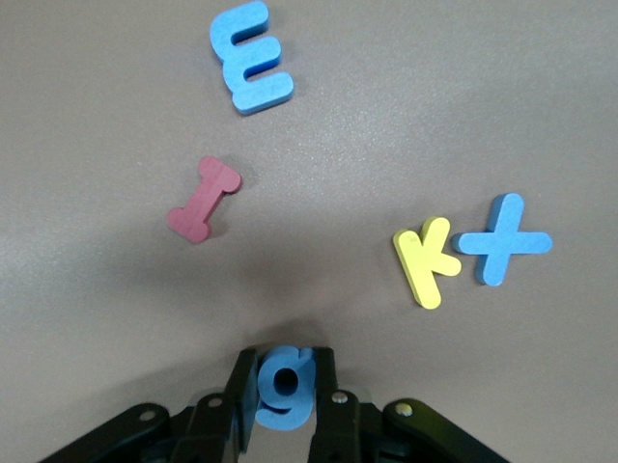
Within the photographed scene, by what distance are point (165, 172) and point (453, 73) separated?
0.121 metres

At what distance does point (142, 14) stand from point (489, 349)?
0.194 metres

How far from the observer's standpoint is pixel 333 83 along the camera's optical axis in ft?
0.481

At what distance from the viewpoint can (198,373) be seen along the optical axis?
0.154 metres

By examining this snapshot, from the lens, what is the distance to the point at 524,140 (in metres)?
0.151

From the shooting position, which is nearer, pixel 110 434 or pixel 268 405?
pixel 110 434

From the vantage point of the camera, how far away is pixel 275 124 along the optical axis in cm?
14.7

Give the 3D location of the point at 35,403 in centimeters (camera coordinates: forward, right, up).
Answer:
(15.2, -11.3, -7.0)

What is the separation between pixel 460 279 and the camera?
155 mm

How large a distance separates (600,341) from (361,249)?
11.1cm

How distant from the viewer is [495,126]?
0.150 metres

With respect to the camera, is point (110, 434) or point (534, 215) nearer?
point (110, 434)

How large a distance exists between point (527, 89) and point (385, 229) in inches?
3.16

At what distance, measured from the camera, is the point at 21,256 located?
147 mm

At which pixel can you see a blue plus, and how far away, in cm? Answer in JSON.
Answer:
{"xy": [502, 253], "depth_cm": 14.7}

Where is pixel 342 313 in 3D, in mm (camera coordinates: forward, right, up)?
(154, 13, -33)

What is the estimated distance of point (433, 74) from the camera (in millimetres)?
148
